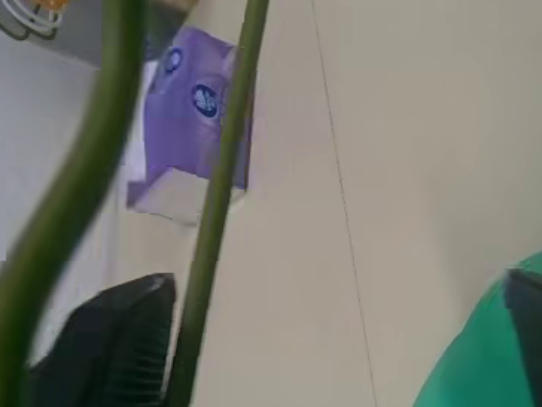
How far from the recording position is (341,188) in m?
0.312

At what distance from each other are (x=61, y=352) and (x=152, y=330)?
1.6 cm

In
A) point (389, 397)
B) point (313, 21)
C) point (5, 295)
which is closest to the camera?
point (5, 295)

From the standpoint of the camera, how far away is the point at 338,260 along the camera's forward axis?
29.6 cm

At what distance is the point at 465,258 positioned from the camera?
220 mm

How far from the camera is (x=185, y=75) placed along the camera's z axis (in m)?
0.429

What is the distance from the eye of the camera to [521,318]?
0.101 m

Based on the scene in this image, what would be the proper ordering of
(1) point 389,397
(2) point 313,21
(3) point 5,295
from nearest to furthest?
(3) point 5,295 → (1) point 389,397 → (2) point 313,21

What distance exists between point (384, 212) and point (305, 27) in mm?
180

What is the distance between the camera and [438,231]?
23.7cm

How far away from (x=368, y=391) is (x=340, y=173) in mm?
120

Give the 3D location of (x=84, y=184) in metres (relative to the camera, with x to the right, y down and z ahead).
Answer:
(-0.019, -0.002, 0.061)

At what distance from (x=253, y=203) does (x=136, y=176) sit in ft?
0.312

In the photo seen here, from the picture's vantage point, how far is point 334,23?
368 mm

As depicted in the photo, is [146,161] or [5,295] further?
[146,161]

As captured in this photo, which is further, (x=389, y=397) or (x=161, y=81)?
(x=161, y=81)

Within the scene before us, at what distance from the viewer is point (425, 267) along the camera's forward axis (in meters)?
0.239

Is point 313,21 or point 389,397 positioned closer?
point 389,397

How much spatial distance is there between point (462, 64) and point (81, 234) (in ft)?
0.734

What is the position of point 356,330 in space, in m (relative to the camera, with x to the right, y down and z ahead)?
(0.040, 0.059, 0.269)

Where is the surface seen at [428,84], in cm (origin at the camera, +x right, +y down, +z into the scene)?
(7.2, -5.4, 26.8)

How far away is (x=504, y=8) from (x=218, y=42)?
25.8 cm

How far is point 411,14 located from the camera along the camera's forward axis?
29.5 centimetres
